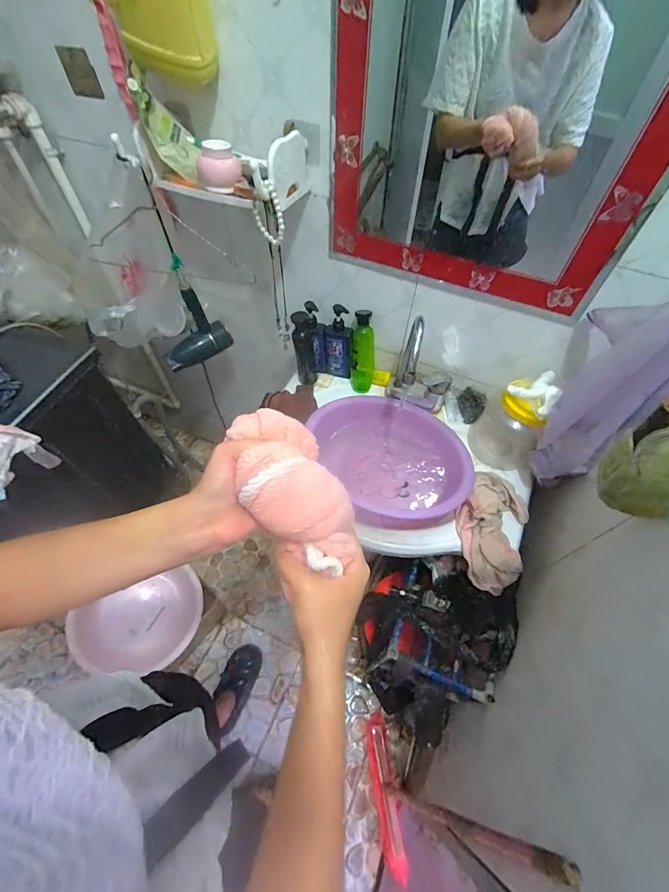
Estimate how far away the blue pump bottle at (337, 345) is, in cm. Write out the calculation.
Edge pixels: (337, 303), (337, 377)
Real size ≈ 17.4 cm
Size in pixels = 377 - 303 = 74 px
Focal length ≈ 360 px
Depth = focal length × real size / size in pixels = 360 × 17.4 / 74 = 84.6 cm
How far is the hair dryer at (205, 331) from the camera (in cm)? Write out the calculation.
Edge pixels: (189, 286), (189, 367)
Real size ≈ 20.2 cm
Size in pixels = 367 - 286 = 81 px
Depth = focal length × real size / size in pixels = 360 × 20.2 / 81 = 89.8 cm
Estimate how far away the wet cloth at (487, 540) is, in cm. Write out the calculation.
Edge pixels: (496, 475), (484, 591)
Real size ≈ 23.3 cm
Size in pixels = √((496 - 484)² + (591 - 475)²) = 117 px
Depth = focal length × real size / size in pixels = 360 × 23.3 / 117 = 71.7 cm
